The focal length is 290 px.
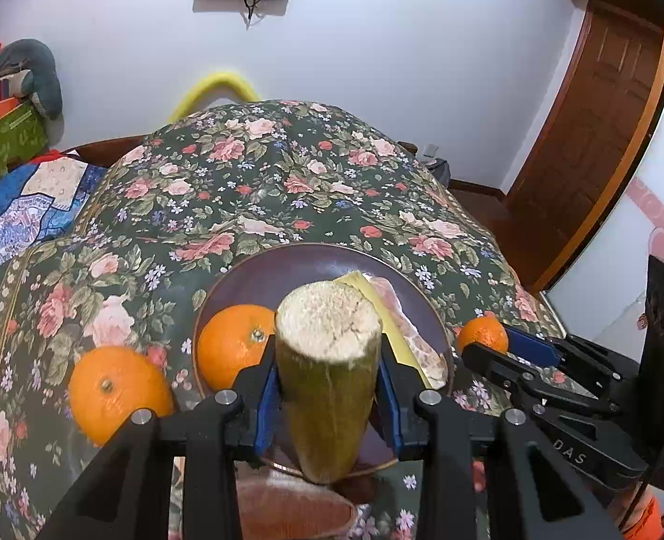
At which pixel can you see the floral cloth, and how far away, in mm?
(282, 192), 410 mm

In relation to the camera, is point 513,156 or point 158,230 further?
point 513,156

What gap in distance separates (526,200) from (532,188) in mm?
109

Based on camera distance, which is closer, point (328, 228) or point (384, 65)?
point (328, 228)

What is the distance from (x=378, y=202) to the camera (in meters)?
0.416

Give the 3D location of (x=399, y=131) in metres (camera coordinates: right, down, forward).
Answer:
(0.391, -0.794, 1.503)

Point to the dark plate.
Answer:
[277, 267]

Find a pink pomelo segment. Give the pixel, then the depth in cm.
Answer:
(292, 512), 11.2 cm

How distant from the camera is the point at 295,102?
1.842ft

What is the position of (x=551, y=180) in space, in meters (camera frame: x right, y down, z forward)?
(1.549, -0.625, 1.533)

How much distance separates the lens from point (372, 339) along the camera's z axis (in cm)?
8.4

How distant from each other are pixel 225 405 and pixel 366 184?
1.445 ft

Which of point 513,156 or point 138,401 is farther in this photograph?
point 513,156

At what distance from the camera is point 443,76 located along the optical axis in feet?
4.127

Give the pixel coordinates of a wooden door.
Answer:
(597, 121)

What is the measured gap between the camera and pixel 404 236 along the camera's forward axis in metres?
0.349

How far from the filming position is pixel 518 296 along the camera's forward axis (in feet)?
1.054

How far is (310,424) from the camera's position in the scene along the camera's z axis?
0.311ft

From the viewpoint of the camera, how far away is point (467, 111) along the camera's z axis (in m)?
1.464

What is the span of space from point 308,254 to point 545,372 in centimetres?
29.2

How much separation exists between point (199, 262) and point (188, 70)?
4.100ft
